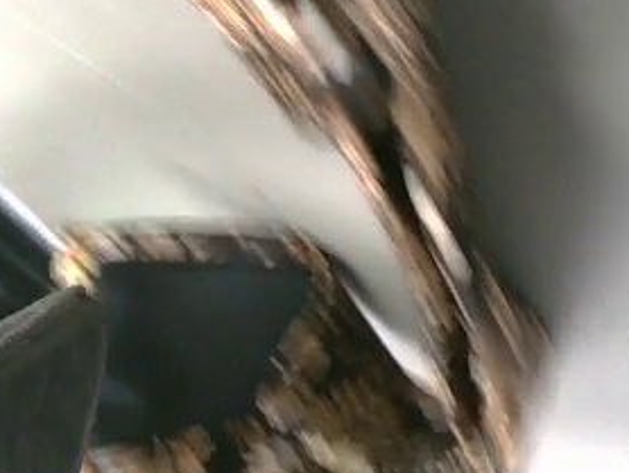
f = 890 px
What's the 3D distance the spot at pixel (315, 193) to the spot at pixel (170, 451), in mm? A rough figure will do. Leave out the unit.
68
what is distance of the spot at pixel (304, 259) to the camera
(Unit: mm) A rough figure will do. Leave out the unit.
225
Estimate, in the real 3D scene, the distance from the spot at pixel (207, 198) to the spot at pixel (304, 259). (Unit: mm) A rough figure will do. Leave out the unit.
32
Let me check the distance from the spot at pixel (175, 148) to the spot at pixel (408, 96). (Unit: mm) A rough figure will do. Leave out the unit.
100
Which is closer to the camera if you compare the spot at pixel (127, 121) and the spot at pixel (408, 96)?
spot at pixel (408, 96)
camera to the spot at pixel (207, 198) distance pls
(Unit: mm) A rough figure will do. Leave out the unit.
235
Given 100 mm, is the spot at pixel (315, 193) nearer the camera than that?
Nope.
